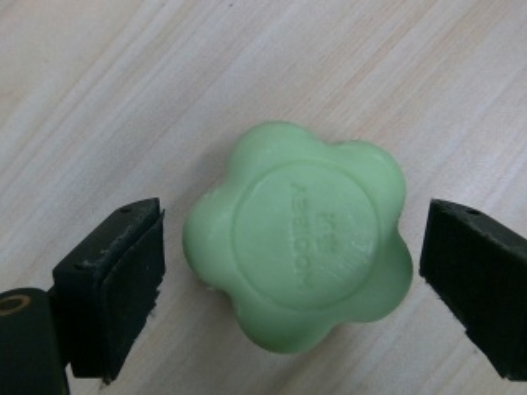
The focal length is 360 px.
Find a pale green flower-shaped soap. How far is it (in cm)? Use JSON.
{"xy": [293, 244], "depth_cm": 9.1}
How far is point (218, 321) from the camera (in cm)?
12.6
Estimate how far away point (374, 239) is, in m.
0.092
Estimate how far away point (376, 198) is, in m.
0.093
